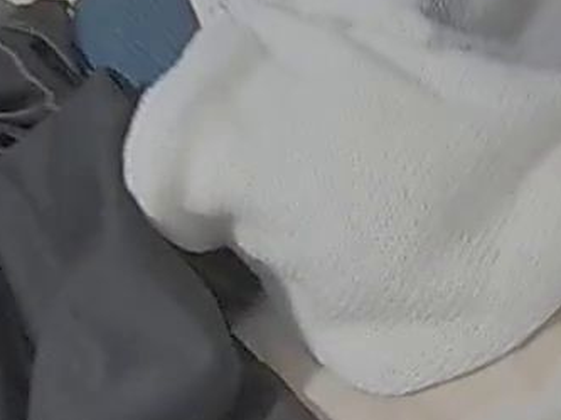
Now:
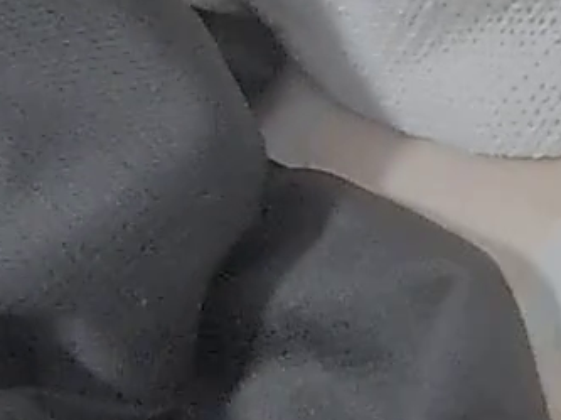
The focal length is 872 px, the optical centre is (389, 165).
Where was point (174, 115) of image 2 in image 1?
[197, 352]
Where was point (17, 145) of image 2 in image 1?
[115, 360]
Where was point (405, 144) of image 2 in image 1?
[316, 368]
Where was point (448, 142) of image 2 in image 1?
[339, 376]
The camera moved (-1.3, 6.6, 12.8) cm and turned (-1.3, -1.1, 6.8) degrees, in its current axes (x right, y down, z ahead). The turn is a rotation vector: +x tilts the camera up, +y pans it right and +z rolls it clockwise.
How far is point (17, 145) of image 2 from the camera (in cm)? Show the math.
In image 1: (115, 360)
Lens distortion: too large to triangulate
Depth by eye ≈ 13.1 cm
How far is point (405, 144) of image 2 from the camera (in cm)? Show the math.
In image 1: (316, 368)
Lens distortion: small
Without the rotation = (316, 368) rotated by (1.3, 1.1, -6.8) degrees = (356, 353)
Parallax in y = 353 − 144 = 209 px
Pixels from centre = 353 − 165 = 188 px
Depth = (focal length × move down − pixels from centre × move ahead) / parallax = (872 × 6.6 − 188 × 12.8) / 209 = (5755.2 − 2406.4) / 209 = 3348.8 / 209 = 16.0 cm
